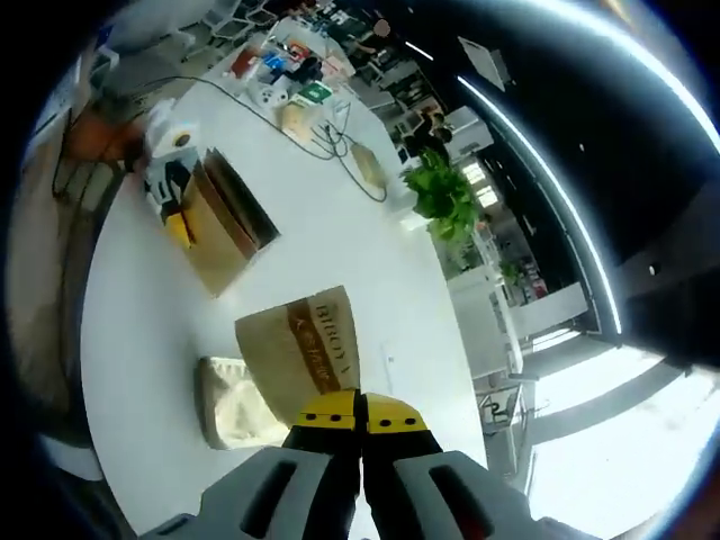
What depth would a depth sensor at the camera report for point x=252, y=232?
19.5 centimetres.
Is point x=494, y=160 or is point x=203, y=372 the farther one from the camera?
Point x=494, y=160.
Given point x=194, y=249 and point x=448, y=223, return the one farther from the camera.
Point x=448, y=223.
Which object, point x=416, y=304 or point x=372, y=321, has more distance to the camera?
Point x=416, y=304.
